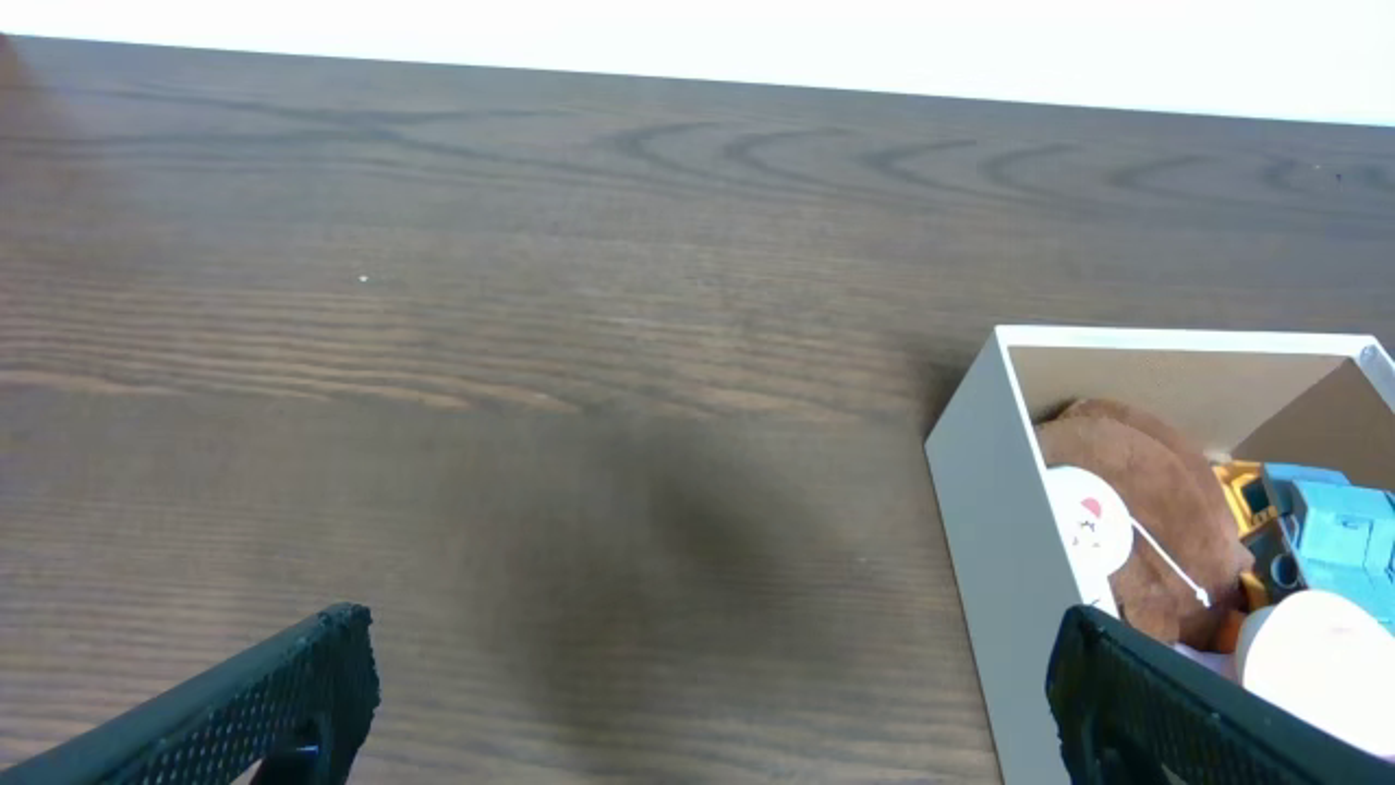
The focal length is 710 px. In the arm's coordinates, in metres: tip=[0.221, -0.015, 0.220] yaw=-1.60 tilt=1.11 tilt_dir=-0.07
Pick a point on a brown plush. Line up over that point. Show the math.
Brown plush: at (1106, 437)
Where the gripper would land: below the picture
Offset right in the picture ≈ 0.186 m
Offset up in the picture ≈ 0.139 m
Picture right, in the arm's axes = (cos(yaw), sin(yaw)) = (cos(-1.60), sin(-1.60)) = (-0.029, -1.000)
Picture up, in the arm's axes = (-sin(yaw), cos(yaw)) = (1.000, -0.029)
Move = offset right × picture right + offset up × picture up = 0.186 × (-0.029, -1.000) + 0.139 × (1.000, -0.029) = (0.134, -0.190) m
New position = tip + move = (0.221, -0.015) + (0.134, -0.190) = (0.355, -0.205) m
Distance to move = √(0.134² + (-0.190)²) = 0.232 m
Lined up before moving (within 0.02 m)? 0.232 ≥ 0.02, so no
